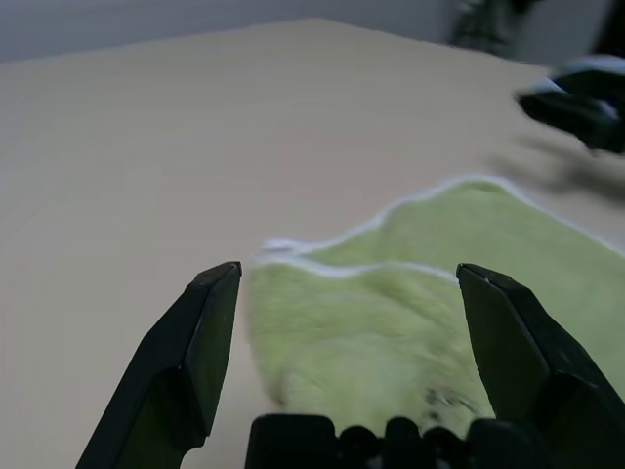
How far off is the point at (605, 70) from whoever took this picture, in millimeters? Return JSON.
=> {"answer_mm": 314}
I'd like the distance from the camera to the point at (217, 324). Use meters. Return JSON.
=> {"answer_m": 0.098}
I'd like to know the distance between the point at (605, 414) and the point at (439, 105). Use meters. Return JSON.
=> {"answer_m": 0.564}
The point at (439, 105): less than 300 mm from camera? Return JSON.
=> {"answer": false}
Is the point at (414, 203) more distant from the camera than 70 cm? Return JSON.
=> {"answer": false}
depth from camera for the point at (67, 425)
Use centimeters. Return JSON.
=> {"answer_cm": 20.4}
